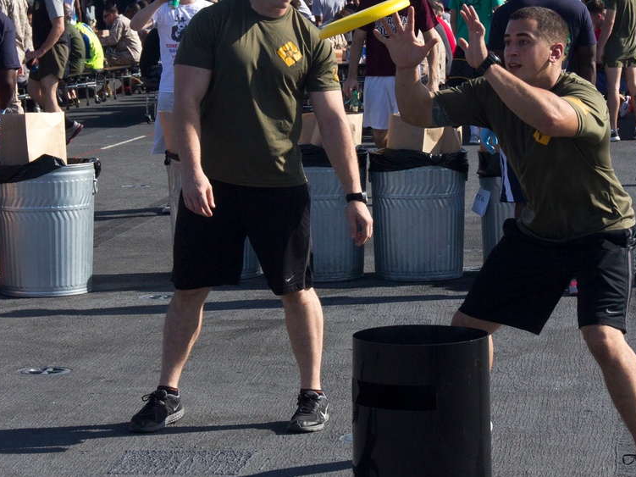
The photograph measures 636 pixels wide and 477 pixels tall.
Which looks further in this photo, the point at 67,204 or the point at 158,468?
the point at 67,204

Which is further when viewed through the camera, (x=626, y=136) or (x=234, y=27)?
(x=626, y=136)

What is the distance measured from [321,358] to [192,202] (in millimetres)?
1302

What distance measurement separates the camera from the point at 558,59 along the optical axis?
4.03 m

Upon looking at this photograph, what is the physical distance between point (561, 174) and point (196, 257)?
4.94 ft

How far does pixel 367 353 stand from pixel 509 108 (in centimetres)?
96

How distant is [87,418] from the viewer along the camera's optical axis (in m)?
4.79

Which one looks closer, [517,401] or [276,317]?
[517,401]

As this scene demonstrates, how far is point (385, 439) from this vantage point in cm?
366

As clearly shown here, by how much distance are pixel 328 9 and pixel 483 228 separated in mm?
12319

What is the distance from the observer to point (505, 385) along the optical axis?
5.13 m

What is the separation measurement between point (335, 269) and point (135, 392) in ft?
7.88

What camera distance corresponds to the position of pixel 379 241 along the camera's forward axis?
23.9 ft

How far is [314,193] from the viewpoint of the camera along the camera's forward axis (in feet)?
23.5

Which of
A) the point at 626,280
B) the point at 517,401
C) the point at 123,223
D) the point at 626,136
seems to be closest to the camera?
the point at 626,280

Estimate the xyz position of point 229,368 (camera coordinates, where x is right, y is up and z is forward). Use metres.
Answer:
(-0.44, -0.64, 5.51)

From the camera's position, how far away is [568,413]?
15.5ft

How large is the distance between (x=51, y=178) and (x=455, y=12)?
8073 mm

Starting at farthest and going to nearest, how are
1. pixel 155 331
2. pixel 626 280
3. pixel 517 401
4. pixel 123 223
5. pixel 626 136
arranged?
pixel 626 136
pixel 123 223
pixel 155 331
pixel 517 401
pixel 626 280

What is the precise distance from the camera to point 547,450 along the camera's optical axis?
433 cm

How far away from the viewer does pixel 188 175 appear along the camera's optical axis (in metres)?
4.26

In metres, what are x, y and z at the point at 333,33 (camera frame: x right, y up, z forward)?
(0.06, 0.80, 4.32)

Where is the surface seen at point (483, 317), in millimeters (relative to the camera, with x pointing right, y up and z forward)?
(615, -292, 4133)
